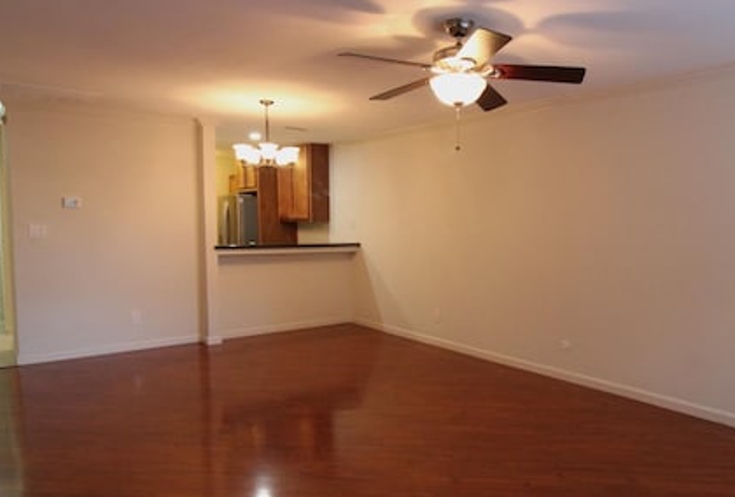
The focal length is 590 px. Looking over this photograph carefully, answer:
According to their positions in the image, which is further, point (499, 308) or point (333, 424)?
point (499, 308)

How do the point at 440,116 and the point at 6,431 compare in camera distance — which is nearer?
the point at 6,431

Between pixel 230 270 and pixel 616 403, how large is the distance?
4.30 meters

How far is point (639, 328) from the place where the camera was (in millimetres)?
4235

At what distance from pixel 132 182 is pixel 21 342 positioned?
5.81ft

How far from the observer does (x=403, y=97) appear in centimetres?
493

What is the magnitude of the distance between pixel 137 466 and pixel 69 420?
1052mm

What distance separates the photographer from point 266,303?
693 cm

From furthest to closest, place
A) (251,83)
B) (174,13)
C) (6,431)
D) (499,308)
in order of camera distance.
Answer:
(499,308), (251,83), (6,431), (174,13)

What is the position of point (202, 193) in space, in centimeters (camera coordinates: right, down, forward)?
(-170, -55, 632)

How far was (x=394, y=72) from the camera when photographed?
4142mm

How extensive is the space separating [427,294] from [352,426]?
2746 millimetres

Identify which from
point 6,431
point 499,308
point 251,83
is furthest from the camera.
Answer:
point 499,308

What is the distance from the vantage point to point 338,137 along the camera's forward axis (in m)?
7.25

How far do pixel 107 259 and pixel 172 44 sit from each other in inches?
117

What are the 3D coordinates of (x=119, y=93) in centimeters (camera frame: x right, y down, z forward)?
(-199, -124, 503)

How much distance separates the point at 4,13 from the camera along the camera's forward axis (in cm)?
317

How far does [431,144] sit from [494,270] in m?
1.60

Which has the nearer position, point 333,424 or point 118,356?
point 333,424

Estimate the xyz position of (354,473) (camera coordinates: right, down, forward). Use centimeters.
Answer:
(-7, 120, 306)

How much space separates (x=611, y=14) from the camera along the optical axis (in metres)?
2.92

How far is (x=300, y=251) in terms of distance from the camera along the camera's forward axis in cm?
713

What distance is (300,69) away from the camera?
4.06 metres
